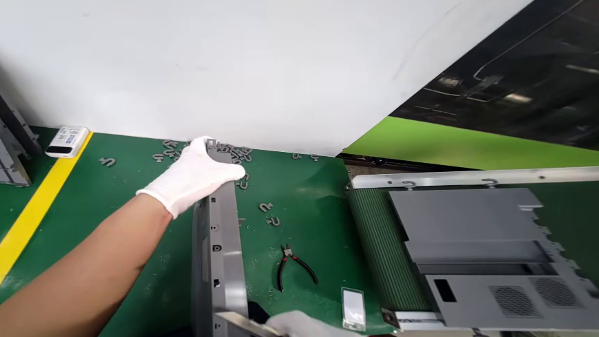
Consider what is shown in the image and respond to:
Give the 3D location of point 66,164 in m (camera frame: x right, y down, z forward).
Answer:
(-0.663, -0.021, 0.509)

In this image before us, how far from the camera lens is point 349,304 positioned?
60.1cm

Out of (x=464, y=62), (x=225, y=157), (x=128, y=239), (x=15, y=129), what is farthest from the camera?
(x=464, y=62)

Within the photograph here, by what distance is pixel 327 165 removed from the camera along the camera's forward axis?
91.5 cm

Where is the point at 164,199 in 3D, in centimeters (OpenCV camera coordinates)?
(-13.8, 4.1, 20.1)

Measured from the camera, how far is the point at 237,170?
0.884 feet

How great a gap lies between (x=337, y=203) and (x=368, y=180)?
15.6cm

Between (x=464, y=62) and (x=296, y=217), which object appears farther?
(x=464, y=62)

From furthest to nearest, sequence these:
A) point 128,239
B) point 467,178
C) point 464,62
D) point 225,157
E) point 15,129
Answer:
point 464,62
point 467,178
point 15,129
point 225,157
point 128,239

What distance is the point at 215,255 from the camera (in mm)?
210

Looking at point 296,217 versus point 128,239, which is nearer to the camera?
point 128,239

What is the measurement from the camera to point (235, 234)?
0.757 ft

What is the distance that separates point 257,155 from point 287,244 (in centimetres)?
41.4

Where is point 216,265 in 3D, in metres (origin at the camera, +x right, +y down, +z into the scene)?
(-0.083, 0.131, 0.204)

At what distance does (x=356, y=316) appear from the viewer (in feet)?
1.93

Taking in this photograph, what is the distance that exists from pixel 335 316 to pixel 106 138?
3.167 feet

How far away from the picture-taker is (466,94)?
4.204 feet

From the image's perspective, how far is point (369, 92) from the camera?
65.7 centimetres

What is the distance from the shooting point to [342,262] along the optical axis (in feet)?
2.20

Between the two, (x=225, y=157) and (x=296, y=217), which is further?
(x=296, y=217)

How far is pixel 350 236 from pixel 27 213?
0.90 meters

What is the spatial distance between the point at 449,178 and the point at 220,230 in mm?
741

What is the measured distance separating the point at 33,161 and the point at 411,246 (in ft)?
3.43
